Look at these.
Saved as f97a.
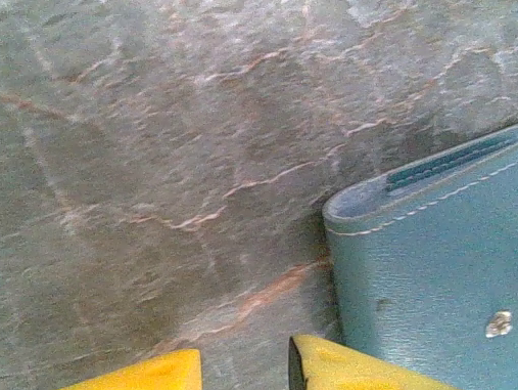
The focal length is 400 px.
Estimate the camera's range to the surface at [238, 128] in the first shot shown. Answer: 0.090 metres
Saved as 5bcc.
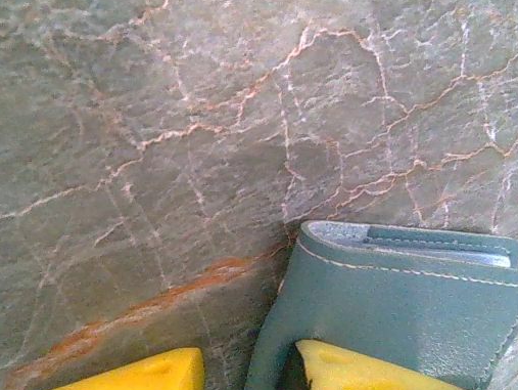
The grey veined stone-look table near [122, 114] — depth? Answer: 0.068 metres
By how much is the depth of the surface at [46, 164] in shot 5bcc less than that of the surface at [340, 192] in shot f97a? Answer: 0.041 metres
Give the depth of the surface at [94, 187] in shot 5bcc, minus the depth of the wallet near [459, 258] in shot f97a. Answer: -0.032 metres
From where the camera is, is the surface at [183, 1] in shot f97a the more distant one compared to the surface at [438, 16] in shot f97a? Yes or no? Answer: no
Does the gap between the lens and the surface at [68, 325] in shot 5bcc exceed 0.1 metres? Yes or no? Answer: no
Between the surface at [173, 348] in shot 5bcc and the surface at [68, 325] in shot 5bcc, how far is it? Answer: 0.023 metres
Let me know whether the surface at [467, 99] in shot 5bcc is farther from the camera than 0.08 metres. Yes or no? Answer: yes
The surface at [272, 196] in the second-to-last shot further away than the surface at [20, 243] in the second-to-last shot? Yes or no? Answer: yes
